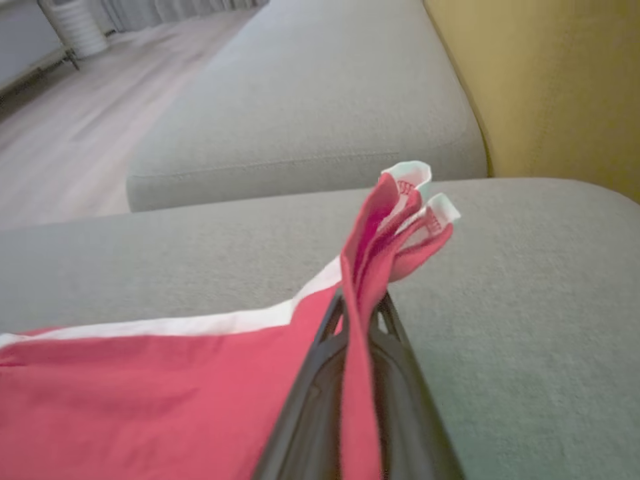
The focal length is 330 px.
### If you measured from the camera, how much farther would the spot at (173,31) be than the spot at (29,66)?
27.6 in

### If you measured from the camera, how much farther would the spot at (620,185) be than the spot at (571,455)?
8.9 in

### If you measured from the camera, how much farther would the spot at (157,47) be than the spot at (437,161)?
84.9 in

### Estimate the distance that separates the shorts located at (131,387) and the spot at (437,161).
16.1 in

